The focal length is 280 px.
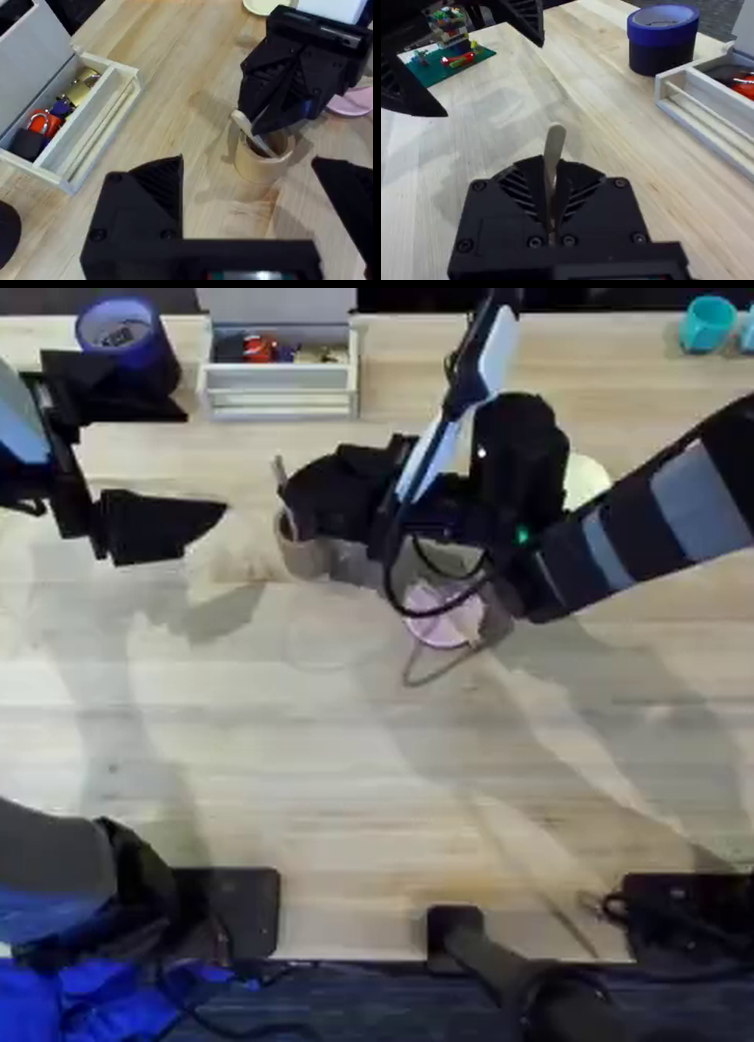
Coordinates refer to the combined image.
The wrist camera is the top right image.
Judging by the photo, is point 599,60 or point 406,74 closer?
point 406,74

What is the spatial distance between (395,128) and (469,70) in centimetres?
18.6

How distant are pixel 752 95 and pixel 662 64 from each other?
127 mm

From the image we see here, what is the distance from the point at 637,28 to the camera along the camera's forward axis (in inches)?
15.54

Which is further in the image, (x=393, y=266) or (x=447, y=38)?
(x=447, y=38)

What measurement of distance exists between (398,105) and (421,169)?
0.192 m

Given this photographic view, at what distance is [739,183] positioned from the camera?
274 millimetres

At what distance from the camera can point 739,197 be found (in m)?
0.262

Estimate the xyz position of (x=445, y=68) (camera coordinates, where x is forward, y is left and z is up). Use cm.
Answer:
(56.7, 25.2, 14.8)

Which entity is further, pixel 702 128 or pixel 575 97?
pixel 575 97

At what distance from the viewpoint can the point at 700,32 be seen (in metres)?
2.387

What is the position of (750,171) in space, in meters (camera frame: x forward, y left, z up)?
(0.270, -0.166, -0.029)

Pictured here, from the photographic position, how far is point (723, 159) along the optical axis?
29.6 centimetres

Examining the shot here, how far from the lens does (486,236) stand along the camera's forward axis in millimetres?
111

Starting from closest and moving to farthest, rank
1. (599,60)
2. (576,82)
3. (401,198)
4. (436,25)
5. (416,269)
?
(416,269) → (401,198) → (576,82) → (599,60) → (436,25)

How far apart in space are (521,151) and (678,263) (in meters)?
0.268

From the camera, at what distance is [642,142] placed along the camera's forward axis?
13.07 inches

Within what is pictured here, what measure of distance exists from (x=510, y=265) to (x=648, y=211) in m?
0.193

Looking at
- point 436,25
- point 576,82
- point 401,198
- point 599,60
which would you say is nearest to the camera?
point 401,198

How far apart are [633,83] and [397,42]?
0.310 m

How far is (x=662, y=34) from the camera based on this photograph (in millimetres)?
383

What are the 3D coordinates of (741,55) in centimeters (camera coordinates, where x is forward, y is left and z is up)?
(35.8, -21.0, 10.3)

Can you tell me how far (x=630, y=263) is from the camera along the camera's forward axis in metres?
0.099
